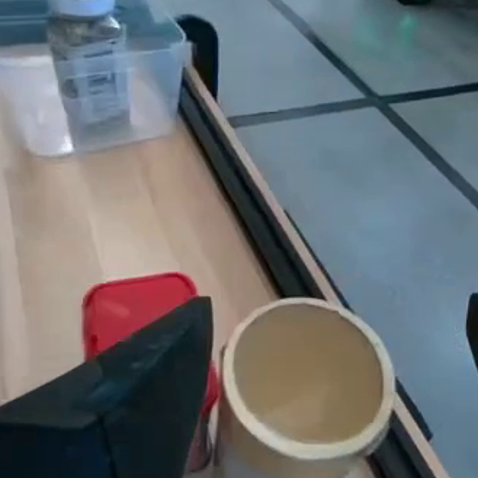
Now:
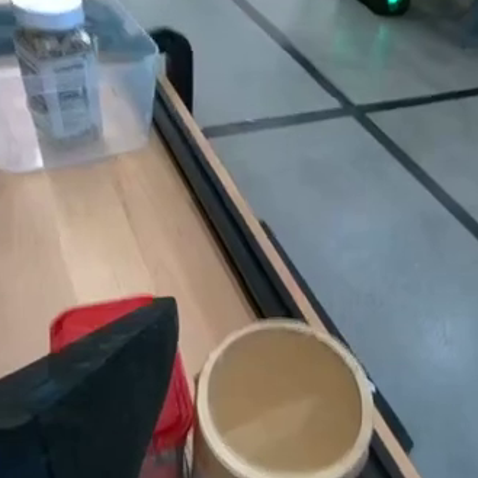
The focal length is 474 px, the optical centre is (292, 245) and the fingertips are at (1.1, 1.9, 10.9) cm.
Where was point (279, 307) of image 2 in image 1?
[302, 290]
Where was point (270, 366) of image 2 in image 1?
[296, 341]
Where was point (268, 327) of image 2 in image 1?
[290, 303]
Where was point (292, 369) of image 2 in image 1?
[317, 345]
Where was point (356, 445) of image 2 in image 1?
[377, 418]
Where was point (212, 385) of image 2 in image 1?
[237, 357]
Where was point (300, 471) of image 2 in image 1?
[322, 440]
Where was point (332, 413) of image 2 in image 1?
[354, 388]
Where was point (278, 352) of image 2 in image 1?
[300, 326]
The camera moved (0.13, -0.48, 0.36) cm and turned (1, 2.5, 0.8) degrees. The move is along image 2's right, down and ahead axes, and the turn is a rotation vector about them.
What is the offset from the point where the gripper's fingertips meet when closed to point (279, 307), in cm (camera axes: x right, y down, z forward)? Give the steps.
Match in image 1: (302, 290)
Lens distortion: small
Corrected for the turn = (302, 290) rotated by (-1, -2.5, -0.8) degrees = (282, 298)
Parallax in y = 298 - 307 = -9 px, too small to triangulate
Depth ~ 29.2 cm
Right of the camera = (x - centre x) * depth / focal length = (279 - 292) * 29.2 / 474 = -0.8 cm
Down from the camera = (y - centre y) * depth / focal length = (307 - 245) * 29.2 / 474 = 3.8 cm
From the fingertips = (right, down, depth) - fingertips = (-0.8, 3.8, 29.2) - (1.1, 1.9, 10.9) = (-1.9, 1.9, 18.3) cm
Would closing now pinch that exact spot? no
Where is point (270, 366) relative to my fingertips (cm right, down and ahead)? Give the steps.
Match in image 1: (296, 341)
Lens distortion: small
Corrected for the turn = (296, 341) rotated by (-1, -2.5, -0.8) degrees = (277, 350)
Parallax in y = 350 - 366 = -16 px
Pixels from centre = 350 - 245 = 105 px
Depth = (focal length * move down - pixels from centre * move ahead) / parallax = (474 * (-0.48) - 105 * 0.36) / (-16) = (-227.52 - 37.8) / (-16) = -265.32 / (-16) = 16.6 cm
Right of the camera = (x - centre x) * depth / focal length = (270 - 292) * 16.6 / 474 = -0.8 cm
Down from the camera = (y - centre y) * depth / focal length = (366 - 245) * 16.6 / 474 = 4.2 cm
From the fingertips = (right, down, depth) - fingertips = (-0.8, 4.2, 16.6) - (1.1, 1.9, 10.9) = (-1.9, 2.3, 5.7) cm
Would closing now pinch that exact spot? no
